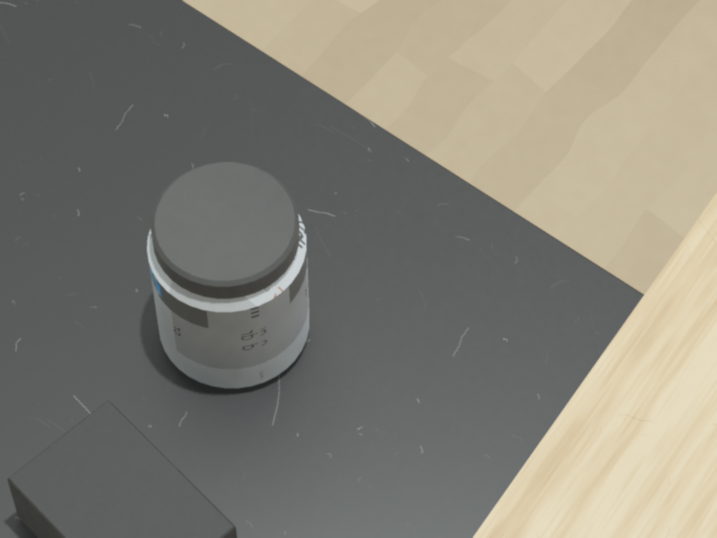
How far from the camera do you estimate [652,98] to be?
85.87 inches

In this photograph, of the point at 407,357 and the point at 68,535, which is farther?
the point at 407,357

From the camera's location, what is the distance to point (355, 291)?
1.176 m

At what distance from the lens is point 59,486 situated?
107.0cm

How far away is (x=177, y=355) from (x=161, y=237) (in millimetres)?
82

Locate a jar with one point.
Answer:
[229, 275]

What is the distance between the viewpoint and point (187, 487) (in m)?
1.069

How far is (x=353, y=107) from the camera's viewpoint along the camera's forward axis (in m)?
2.176

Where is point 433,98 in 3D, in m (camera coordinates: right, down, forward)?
(0.072, -0.163, 2.181)

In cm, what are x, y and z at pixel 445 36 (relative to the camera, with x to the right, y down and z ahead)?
(8.5, -22.6, 222.0)

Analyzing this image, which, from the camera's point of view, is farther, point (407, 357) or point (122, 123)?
point (122, 123)

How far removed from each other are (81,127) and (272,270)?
8.32 inches

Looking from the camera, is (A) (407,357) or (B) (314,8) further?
(B) (314,8)

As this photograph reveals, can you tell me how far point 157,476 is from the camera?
107.2 centimetres

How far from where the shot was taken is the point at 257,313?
1083 millimetres

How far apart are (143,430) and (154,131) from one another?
0.595 ft

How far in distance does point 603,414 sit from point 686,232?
38.83 inches

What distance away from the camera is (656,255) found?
82.17 inches
